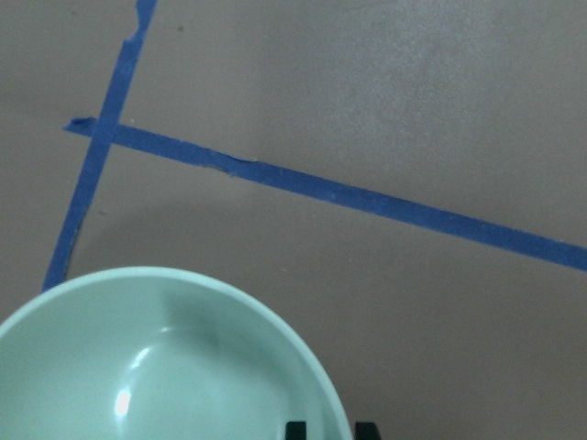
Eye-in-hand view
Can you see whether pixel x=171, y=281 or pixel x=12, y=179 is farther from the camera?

pixel x=12, y=179

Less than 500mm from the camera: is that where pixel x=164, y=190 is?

yes

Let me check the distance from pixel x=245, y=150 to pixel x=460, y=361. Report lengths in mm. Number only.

133

